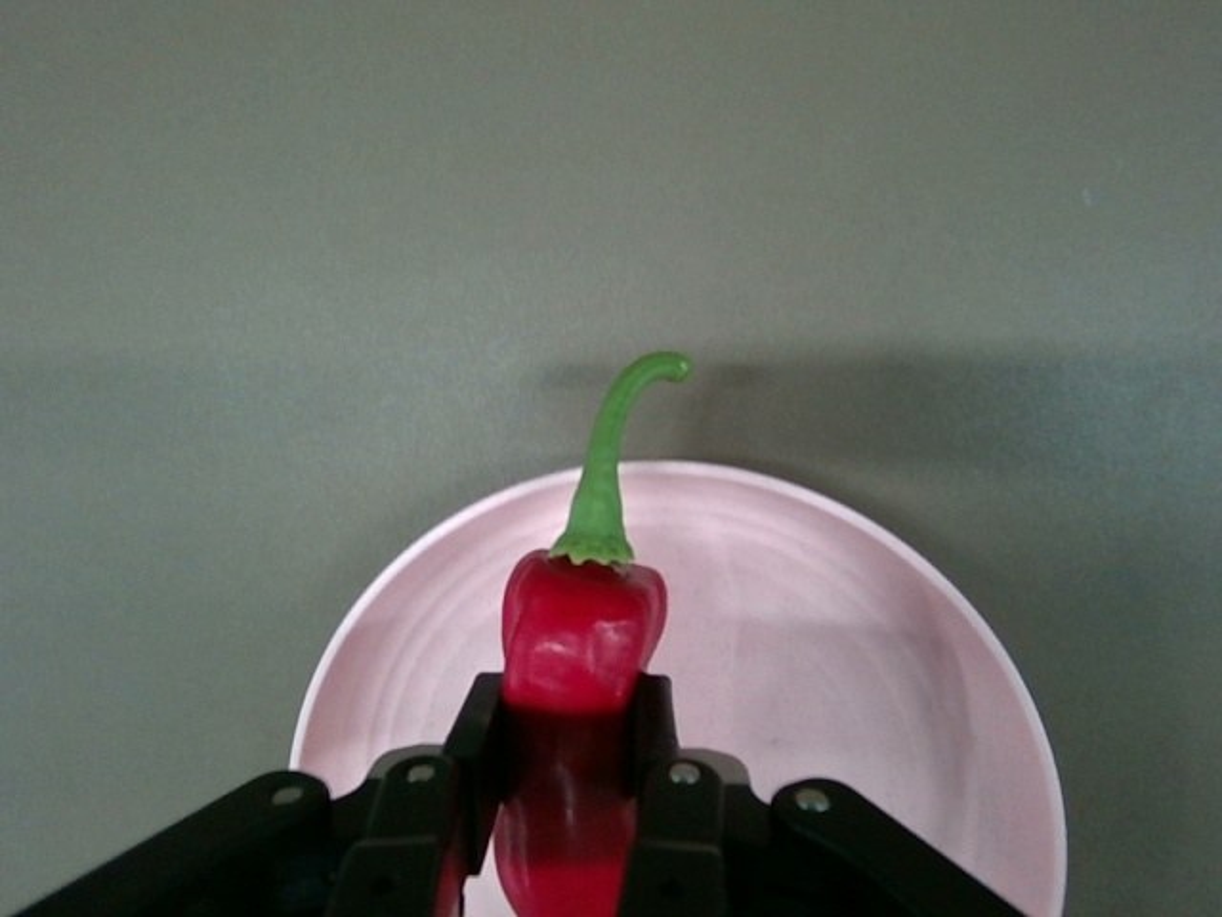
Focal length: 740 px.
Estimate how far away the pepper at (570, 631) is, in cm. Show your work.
True span ≈ 3.0 cm
Endpoints: (503, 625), (657, 639)
Apparent span = sqrt((657 - 503)^2 + (639 - 625)^2) = 155 px
Depth = focal length * true span / apparent span = 740 * 3.0 / 155 = 14.3 cm
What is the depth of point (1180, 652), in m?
0.196
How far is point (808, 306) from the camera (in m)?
0.198
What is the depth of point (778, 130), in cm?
19.6
